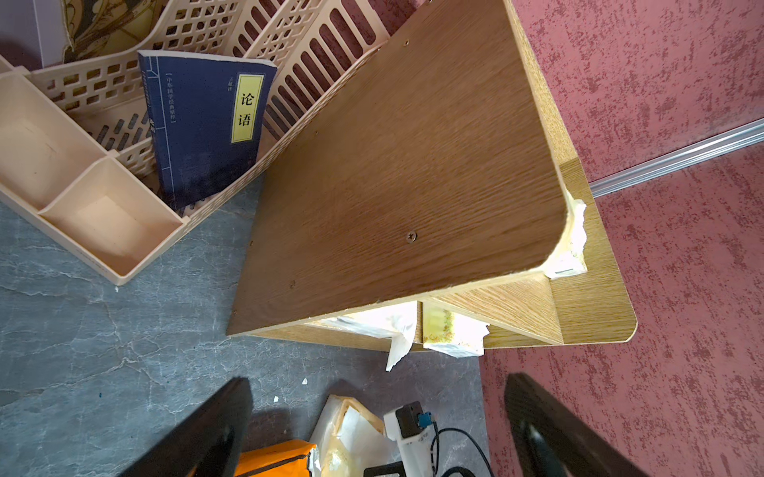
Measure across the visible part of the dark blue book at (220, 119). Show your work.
Actual size ≈ 12.7 cm
Edges: (151, 131), (263, 112)
Apparent size = √((263 − 151)² + (131 − 112)²) = 114 px
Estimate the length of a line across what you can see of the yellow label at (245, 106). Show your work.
Actual size ≈ 8.7 cm
Edges: (240, 141), (251, 74)
Apparent size = √((251 − 240)² + (141 − 74)²) = 68 px
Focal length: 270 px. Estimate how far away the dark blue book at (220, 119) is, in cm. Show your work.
Distance = focal length × actual size ÷ apparent size = 270 × 12.7 ÷ 114 = 30.1 cm
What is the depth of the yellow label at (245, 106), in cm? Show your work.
Distance = focal length × actual size ÷ apparent size = 270 × 8.7 ÷ 68 = 34.5 cm
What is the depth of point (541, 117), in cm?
13.7
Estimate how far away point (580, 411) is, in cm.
67.4
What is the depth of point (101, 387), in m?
0.270
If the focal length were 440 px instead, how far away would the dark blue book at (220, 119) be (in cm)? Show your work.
Distance = focal length × actual size ÷ apparent size = 440 × 12.7 ÷ 114 = 49.0 cm
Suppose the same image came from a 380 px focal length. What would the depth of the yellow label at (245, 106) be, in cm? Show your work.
Distance = focal length × actual size ÷ apparent size = 380 × 8.7 ÷ 68 = 48.6 cm
